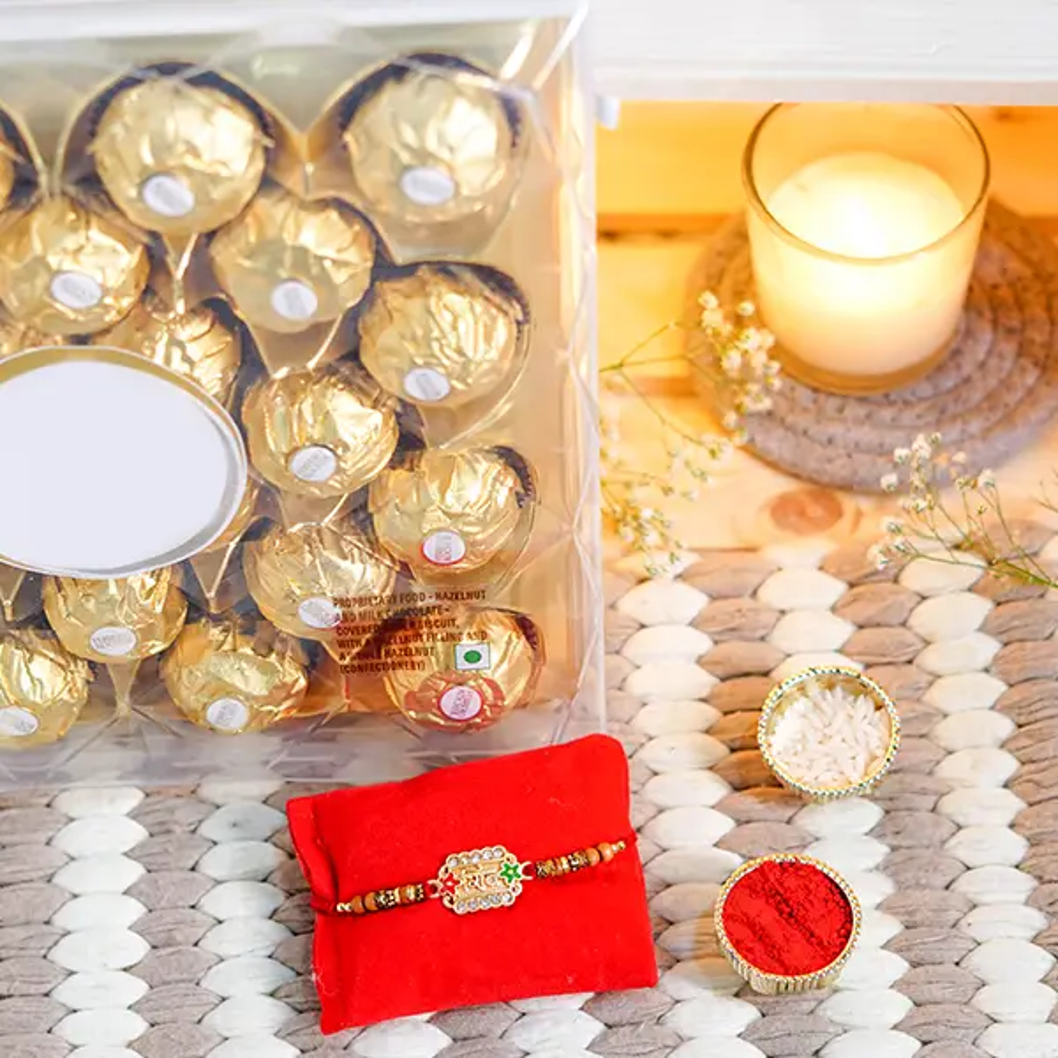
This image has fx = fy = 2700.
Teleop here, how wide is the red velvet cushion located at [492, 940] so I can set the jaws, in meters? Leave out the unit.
0.074
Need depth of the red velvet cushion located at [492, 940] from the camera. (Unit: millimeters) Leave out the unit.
608
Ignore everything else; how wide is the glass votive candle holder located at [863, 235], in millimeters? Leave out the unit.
72
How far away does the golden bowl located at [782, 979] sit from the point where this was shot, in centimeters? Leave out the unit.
60.2
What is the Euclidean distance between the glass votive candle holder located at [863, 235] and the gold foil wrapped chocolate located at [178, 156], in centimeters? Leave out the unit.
21.5
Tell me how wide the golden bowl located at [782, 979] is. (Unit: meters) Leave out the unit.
0.033
